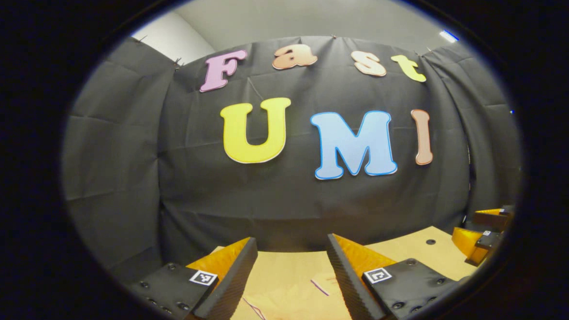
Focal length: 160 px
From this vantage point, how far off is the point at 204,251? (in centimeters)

71.4 cm

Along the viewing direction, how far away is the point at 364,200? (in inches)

24.6 in

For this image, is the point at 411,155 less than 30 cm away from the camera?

No

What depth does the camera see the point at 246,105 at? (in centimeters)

86.1 cm

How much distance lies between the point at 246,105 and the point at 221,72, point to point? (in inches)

21.7 in

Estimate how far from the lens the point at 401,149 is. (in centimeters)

64.0 cm

